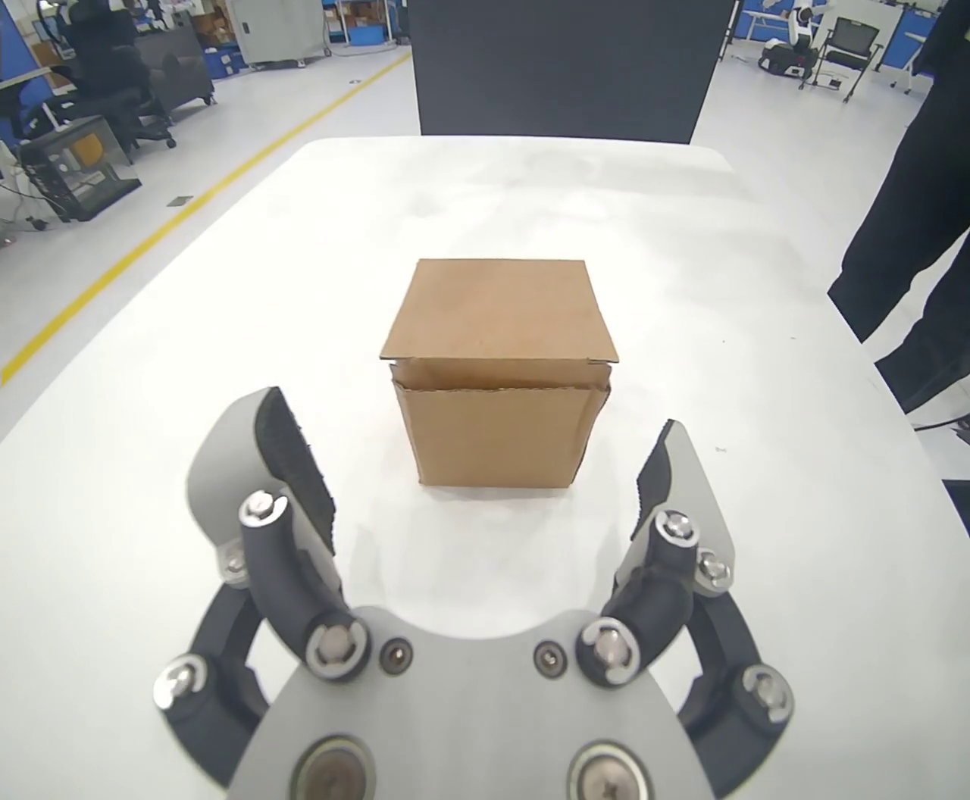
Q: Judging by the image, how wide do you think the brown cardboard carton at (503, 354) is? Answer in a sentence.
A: My estimate is 7.8 cm.
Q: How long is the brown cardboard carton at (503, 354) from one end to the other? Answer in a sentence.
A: I'd say 11.1 cm.
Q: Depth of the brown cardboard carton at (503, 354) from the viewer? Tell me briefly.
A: 12.7 cm from the camera.
